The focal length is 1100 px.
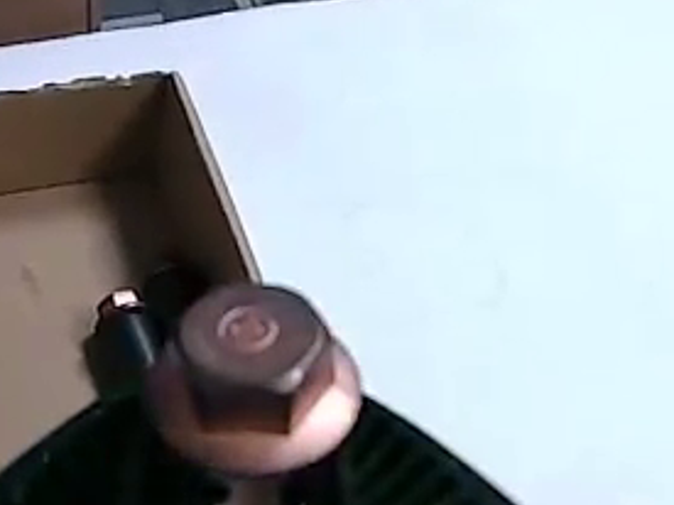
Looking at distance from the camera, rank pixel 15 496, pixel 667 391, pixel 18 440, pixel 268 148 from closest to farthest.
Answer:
1. pixel 15 496
2. pixel 18 440
3. pixel 667 391
4. pixel 268 148

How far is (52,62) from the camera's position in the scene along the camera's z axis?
464mm

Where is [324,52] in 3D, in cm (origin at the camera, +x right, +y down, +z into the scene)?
(-0.6, -9.0, 49.7)

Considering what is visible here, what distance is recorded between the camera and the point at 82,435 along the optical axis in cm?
11.6

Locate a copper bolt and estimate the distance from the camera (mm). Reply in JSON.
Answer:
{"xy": [256, 368], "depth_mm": 115}

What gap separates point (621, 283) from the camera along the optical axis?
1.431 feet

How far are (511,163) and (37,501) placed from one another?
1.258 feet

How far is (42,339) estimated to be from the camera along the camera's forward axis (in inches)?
14.79

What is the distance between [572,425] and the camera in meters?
0.391

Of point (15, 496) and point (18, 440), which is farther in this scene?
point (18, 440)

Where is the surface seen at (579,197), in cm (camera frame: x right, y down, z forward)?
(10.1, -2.3, 46.3)

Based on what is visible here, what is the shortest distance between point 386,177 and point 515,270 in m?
0.066

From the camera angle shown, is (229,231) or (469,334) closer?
(229,231)

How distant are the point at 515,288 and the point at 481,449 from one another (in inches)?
2.92

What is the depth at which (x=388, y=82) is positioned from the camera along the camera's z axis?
49.0 cm

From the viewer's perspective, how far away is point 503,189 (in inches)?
18.09

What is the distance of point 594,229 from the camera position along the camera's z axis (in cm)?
45.3

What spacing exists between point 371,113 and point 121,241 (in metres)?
0.130
